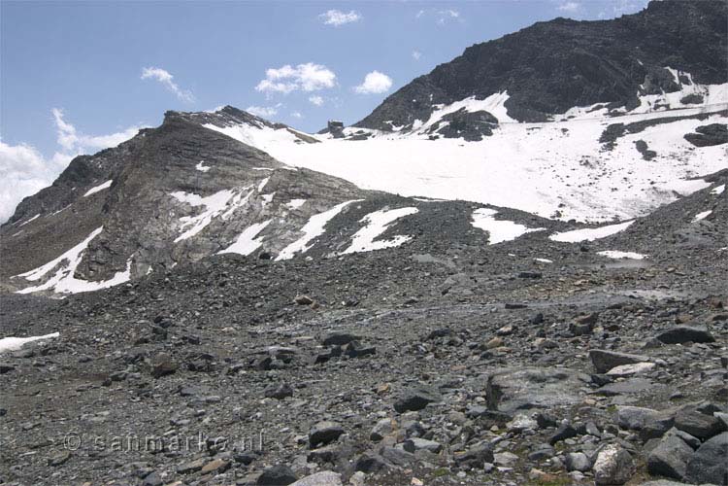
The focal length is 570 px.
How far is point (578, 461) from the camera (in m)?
5.785
